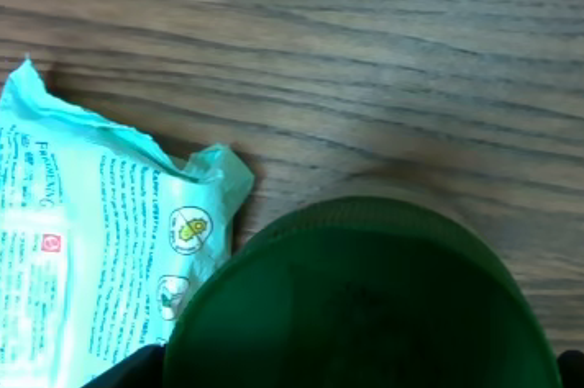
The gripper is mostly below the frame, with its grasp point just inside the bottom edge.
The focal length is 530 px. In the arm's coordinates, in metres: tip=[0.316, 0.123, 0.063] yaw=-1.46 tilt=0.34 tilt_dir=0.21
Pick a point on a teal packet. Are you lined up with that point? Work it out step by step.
Teal packet: at (79, 282)
Where the gripper would land: (366, 376)
Gap right in the picture ≈ -0.083 m
Gap up in the picture ≈ 0.001 m
Picture right, in the arm's axes = (cos(yaw), sin(yaw)) = (cos(-1.46), sin(-1.46)) = (0.111, -0.994)
Picture up, in the arm's axes = (-sin(yaw), cos(yaw)) = (0.994, 0.111)
Move = gap right · picture right + gap up · picture up = -0.083 · (0.111, -0.994) + 0.001 · (0.994, 0.111) = (-0.008, 0.083) m
Target = tip + move = (0.316, 0.123) + (-0.008, 0.083) = (0.308, 0.206) m
Length of the move = √((-0.008)² + 0.083²) = 0.083 m
Lined up (within 0.02 m)? 0.083 ≥ 0.02, so no
